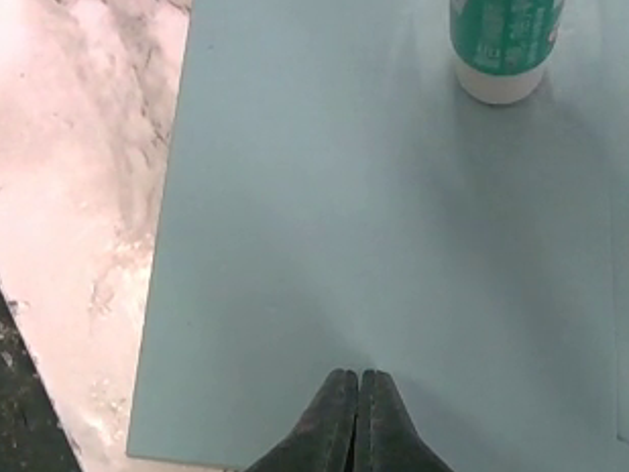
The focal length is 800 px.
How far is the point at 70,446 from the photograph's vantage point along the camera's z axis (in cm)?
16.0

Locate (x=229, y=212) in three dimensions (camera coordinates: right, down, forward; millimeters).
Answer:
(-17, -4, 162)

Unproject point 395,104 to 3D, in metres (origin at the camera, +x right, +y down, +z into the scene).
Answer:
(0.017, -0.026, 0.162)

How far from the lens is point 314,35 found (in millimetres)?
166

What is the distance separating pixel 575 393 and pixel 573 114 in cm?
5.5

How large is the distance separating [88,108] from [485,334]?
0.304 feet

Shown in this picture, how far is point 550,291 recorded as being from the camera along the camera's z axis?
5.93 inches

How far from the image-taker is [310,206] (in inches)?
6.30

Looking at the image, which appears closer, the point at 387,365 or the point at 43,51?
the point at 387,365

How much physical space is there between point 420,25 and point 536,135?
33 millimetres

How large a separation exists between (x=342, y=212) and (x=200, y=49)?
4.5 cm

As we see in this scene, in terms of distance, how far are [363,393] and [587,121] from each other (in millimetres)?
71

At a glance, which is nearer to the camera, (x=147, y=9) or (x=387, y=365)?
(x=387, y=365)

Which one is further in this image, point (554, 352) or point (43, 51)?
point (43, 51)

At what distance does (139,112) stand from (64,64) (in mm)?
20

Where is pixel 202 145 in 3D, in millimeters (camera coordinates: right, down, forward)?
(-22, -18, 165)

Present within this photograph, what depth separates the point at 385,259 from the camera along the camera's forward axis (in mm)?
156

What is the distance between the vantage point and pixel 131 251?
0.537ft

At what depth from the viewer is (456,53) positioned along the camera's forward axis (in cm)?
14.8

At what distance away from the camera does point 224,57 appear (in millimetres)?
168

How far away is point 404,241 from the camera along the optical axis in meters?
0.16
